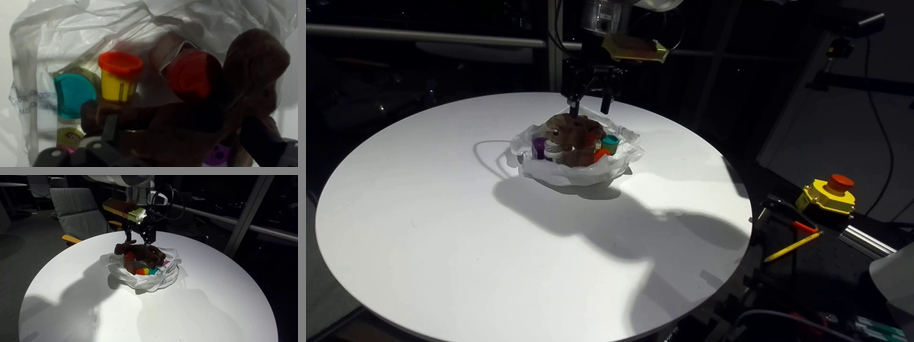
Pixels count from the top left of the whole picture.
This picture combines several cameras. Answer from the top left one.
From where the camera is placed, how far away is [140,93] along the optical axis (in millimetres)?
297

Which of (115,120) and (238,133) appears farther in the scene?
(238,133)

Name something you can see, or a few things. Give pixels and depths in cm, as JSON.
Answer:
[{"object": "orange lid", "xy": [121, 63], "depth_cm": 25.4}, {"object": "red-lidded container", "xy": [186, 74], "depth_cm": 17.9}, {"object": "teal-lidded tub", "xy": [75, 96], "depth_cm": 23.8}]

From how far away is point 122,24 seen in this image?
23.0 centimetres

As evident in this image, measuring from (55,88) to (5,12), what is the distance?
4.55 inches

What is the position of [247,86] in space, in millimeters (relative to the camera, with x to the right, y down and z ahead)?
(64, 2, 152)

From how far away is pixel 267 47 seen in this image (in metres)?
0.144

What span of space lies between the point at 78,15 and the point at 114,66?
64 mm

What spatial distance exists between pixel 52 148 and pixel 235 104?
0.120m

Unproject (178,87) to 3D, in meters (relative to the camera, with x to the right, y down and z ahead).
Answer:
(0.023, 0.003, 0.181)

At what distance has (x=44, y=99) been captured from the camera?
0.220m

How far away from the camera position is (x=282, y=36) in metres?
0.225

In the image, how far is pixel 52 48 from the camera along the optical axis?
216 millimetres

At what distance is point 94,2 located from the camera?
194mm

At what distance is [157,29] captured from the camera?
0.887 ft

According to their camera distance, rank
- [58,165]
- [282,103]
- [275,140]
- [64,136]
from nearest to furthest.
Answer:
[58,165], [275,140], [64,136], [282,103]

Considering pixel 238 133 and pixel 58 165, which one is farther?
pixel 238 133
